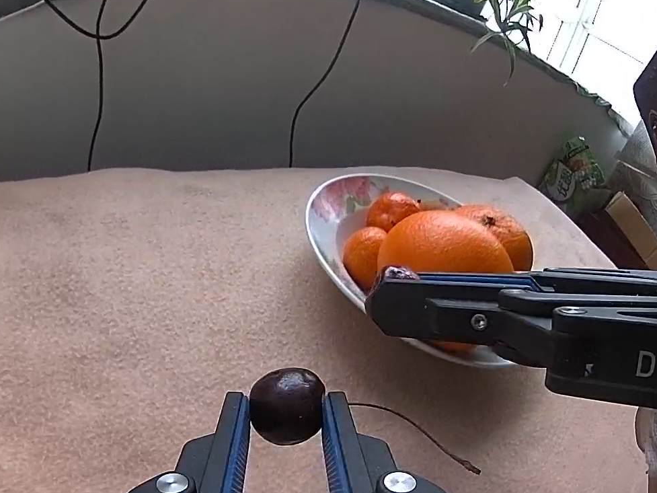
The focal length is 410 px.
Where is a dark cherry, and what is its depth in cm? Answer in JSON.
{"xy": [288, 403], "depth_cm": 11.6}
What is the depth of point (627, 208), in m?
0.657
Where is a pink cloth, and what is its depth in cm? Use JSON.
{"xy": [25, 336], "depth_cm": 17.5}
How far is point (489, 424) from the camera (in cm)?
20.0
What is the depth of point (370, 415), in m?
0.192
